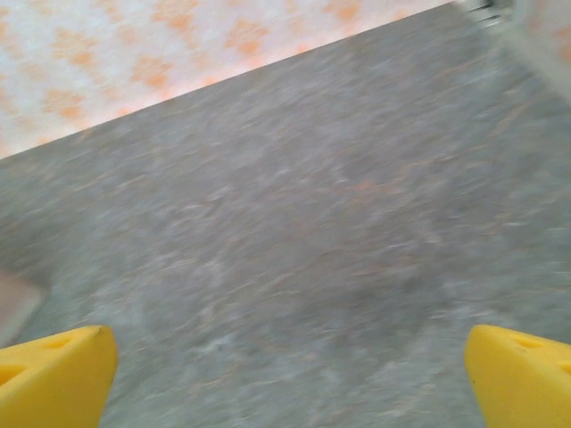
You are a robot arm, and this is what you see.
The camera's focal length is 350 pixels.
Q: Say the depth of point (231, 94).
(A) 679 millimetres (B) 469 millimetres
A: B
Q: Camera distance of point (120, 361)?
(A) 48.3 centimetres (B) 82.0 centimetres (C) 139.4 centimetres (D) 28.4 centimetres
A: D
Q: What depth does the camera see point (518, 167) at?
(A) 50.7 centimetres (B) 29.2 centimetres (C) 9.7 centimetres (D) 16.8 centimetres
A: B
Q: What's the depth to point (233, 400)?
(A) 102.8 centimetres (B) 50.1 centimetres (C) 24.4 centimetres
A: C
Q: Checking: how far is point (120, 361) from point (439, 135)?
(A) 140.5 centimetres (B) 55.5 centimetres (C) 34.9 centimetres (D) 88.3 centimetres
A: C
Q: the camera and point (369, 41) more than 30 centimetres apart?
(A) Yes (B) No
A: A
